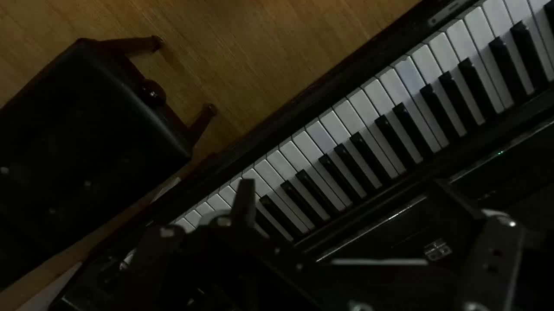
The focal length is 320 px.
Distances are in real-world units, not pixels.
Euclidean distance pixel (471, 41) to pixel (243, 199) - 40 centimeters
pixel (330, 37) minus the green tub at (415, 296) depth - not in this picture
